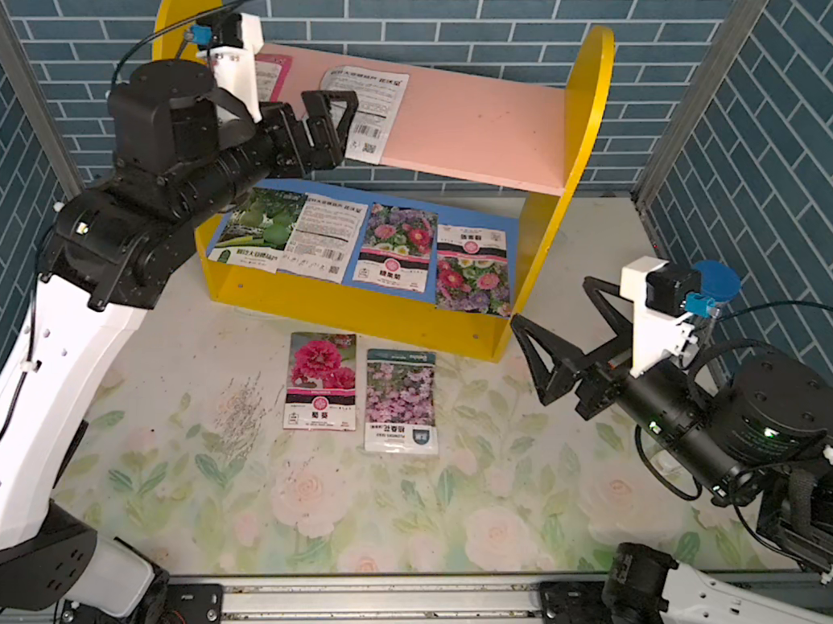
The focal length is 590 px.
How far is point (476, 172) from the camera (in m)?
0.698
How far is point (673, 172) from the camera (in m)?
1.186
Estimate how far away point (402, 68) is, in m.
0.831
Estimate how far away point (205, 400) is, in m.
0.942
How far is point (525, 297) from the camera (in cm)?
84.0
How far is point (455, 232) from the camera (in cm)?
98.5
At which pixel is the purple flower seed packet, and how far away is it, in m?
(400, 384), 0.953 m
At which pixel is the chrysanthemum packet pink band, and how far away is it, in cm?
(397, 244), 96.3 cm
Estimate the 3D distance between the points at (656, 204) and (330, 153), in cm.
100.8
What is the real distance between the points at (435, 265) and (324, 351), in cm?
23.7
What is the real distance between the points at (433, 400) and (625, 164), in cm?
66.8
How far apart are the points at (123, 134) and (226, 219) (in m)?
0.596
